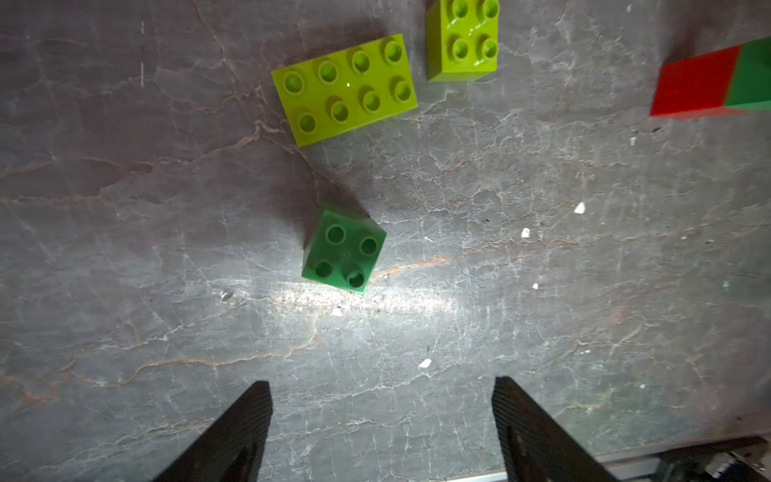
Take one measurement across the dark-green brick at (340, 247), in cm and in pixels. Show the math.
True span ≈ 3.2 cm
Endpoints: (312, 237), (376, 262)
Span in pixels = sqrt((376 - 312)^2 + (262 - 237)^2) = 69 px
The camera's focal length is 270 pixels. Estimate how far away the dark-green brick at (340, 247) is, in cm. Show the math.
Depth = focal length * true span / span in pixels = 270 * 3.2 / 69 = 12.5 cm
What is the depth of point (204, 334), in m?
0.158
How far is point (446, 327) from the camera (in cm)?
19.9
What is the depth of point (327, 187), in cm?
15.5
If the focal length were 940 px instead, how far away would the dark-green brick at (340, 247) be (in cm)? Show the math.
Depth = focal length * true span / span in pixels = 940 * 3.2 / 69 = 43.6 cm
